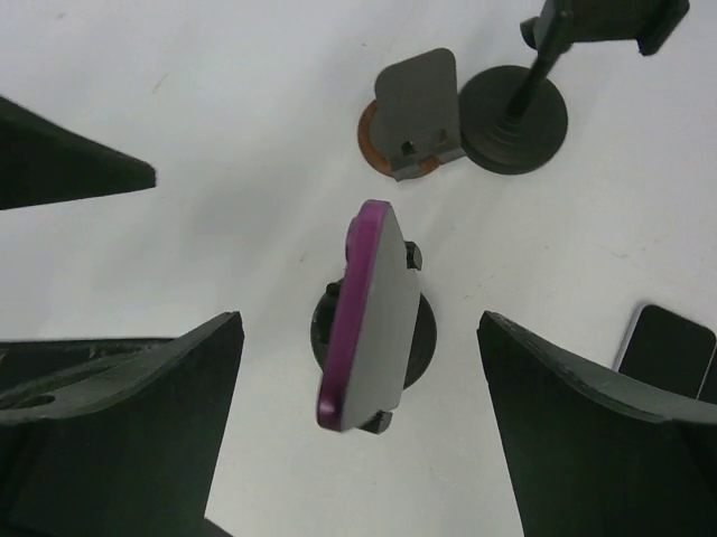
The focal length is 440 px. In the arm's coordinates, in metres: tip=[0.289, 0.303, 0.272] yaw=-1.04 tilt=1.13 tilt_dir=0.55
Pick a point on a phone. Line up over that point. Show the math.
Phone: at (375, 319)
Spot straight below the gripper: (359, 320)
Offset right in the image ≈ 0.005 m
Offset up in the image ≈ -0.001 m
Image right, in the arm's axes = (cos(yaw), sin(yaw)) = (cos(-1.04), sin(-1.04)) = (0.506, -0.862)
Image up, in the arm's axes = (-sin(yaw), cos(yaw)) = (0.862, 0.506)
Move = offset right × image right + offset up × image up = 0.005 × (0.506, -0.862) + (-0.001) × (0.862, 0.506) = (0.002, -0.005) m
Target = tip + move = (0.289, 0.303) + (0.002, -0.005) = (0.291, 0.298) m
Distance to move = √(0.002² + (-0.005)²) = 0.005 m
Lined up already (within 0.02 m)? 0.005 < 0.02, so yes
